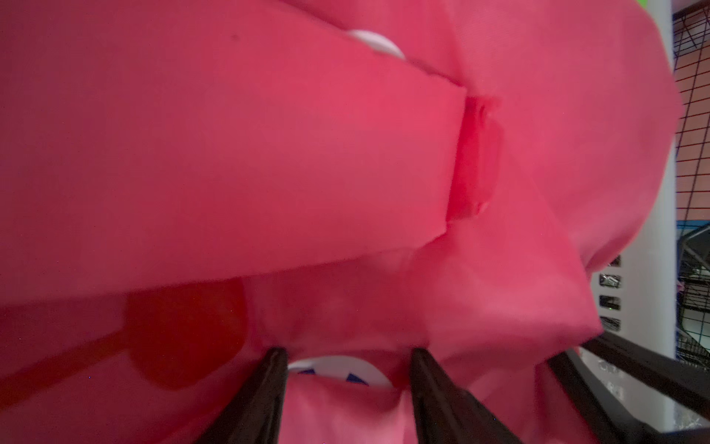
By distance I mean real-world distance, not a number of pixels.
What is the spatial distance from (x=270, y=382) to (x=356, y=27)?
0.097 metres

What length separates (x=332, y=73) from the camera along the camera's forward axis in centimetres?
6.7

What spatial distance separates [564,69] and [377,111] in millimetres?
70

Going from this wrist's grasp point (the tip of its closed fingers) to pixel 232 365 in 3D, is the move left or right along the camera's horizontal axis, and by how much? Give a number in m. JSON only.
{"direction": "left", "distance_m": 0.041}

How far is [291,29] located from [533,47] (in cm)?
7.7

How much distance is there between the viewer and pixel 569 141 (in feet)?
0.301

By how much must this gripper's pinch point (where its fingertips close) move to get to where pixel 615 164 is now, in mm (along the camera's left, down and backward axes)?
(-104, -71, -2)

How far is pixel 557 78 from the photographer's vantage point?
0.280 ft

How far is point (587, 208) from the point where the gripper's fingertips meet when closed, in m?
0.110

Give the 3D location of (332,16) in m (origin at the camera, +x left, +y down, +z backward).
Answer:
(0.004, -0.050, -0.065)

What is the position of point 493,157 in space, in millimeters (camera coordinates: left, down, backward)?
(-49, -20, -83)

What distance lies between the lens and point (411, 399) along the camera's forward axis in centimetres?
10.0

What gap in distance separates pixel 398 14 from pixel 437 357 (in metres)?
0.117

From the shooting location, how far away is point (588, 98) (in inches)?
3.55

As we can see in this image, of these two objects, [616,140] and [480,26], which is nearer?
[480,26]

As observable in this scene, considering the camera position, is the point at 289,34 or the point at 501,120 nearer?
the point at 289,34

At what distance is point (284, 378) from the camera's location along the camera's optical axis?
0.277 feet

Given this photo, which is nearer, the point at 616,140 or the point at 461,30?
the point at 461,30

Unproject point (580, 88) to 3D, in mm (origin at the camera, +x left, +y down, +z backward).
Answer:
(-83, -44, -88)

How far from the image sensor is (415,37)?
0.233ft

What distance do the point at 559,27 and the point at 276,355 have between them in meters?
0.139

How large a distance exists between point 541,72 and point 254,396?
0.424ft

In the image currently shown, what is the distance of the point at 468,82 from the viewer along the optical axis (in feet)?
0.253

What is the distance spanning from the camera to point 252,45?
6.2 centimetres
